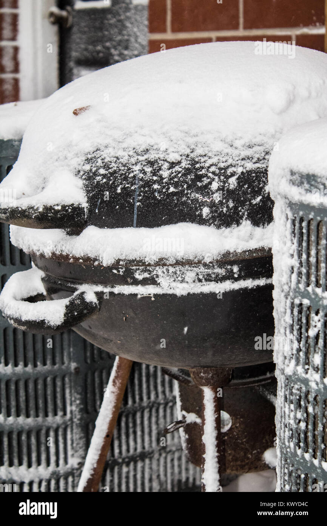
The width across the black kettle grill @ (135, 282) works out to 0.51 m.
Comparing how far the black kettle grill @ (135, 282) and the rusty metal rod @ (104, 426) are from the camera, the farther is the rusty metal rod.
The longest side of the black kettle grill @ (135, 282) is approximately 0.82 m.
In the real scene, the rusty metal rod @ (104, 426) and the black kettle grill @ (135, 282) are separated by 0.59 m, point to point.
